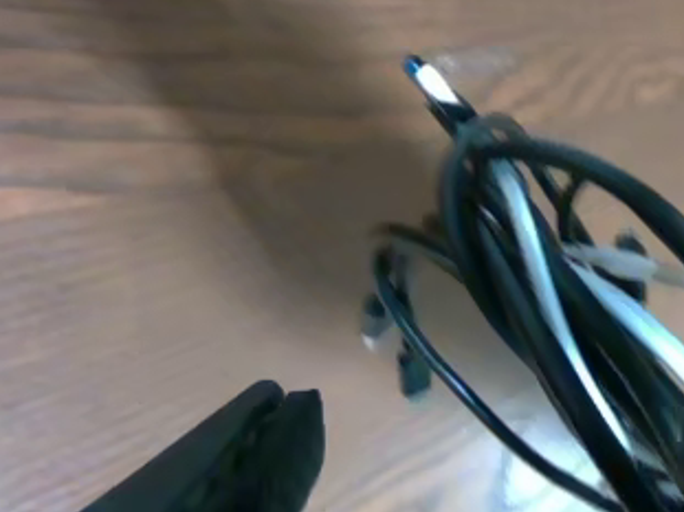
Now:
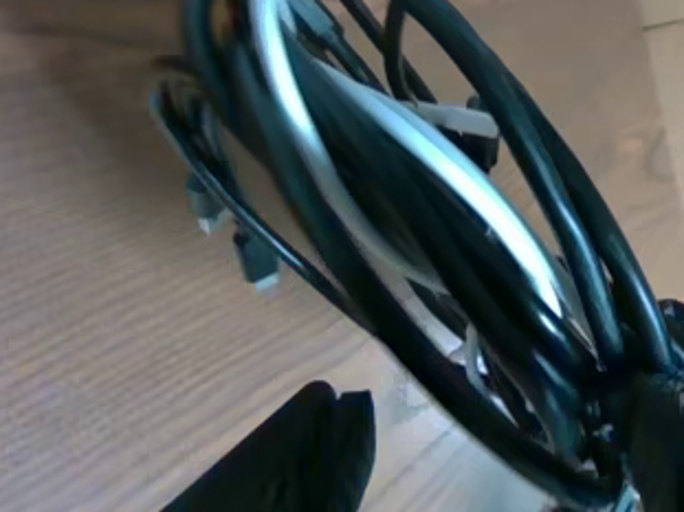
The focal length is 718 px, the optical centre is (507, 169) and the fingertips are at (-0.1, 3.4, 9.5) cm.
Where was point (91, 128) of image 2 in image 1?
[248, 229]
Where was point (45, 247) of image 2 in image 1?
[212, 332]
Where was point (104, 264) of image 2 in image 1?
[257, 351]
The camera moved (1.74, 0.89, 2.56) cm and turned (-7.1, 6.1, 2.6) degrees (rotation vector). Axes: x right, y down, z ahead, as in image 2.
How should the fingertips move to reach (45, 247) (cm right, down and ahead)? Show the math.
Same point in image 1: (212, 332)
Lens distortion: small
Without the rotation = (212, 332) rotated by (7.1, -6.1, -2.6) degrees = (132, 262)
Shift in x = 132 - 45 = 87 px
Pixels from centre = 132 - 507 = -375 px
Depth = (focal length × move right - pixels from centre × move ahead) / shift = (718 × 1.74 - (-375) × 2.56) / 87 = (1249.32 - (-960)) / 87 = 2209.32 / 87 = 25.4 cm
Right of the camera ≈ -16.6 cm
Down from the camera ≈ 2.8 cm
Offset = (right, down, depth) - fingertips = (-16.6, 2.8, 25.4) - (-0.1, 3.4, 9.5) = (-16.5, -0.6, 15.9) cm
Between the fingers? no
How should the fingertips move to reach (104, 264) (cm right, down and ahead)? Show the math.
Same point in image 1: (257, 351)
Lens distortion: small
Without the rotation = (257, 351) rotated by (7.1, -6.1, -2.6) degrees = (182, 277)
Shift in x = 182 - 104 = 78 px
Pixels from centre = 182 - 507 = -325 px
Depth = (focal length × move right - pixels from centre × move ahead) / shift = (718 × 1.74 - (-325) × 2.56) / 78 = (1249.32 - (-832)) / 78 = 2081.32 / 78 = 26.7 cm
Right of the camera = (x - centre x) × depth / focal length = (104 - 507) × 26.7 / 718 = -15.0 cm
Down from the camera = (y - centre y) × depth / focal length = (264 - 169) × 26.7 / 718 = 3.5 cm
Offset = (right, down, depth) - fingertips = (-15.0, 3.5, 26.7) - (-0.1, 3.4, 9.5) = (-14.9, 0.1, 17.2) cm
Between the fingers? no
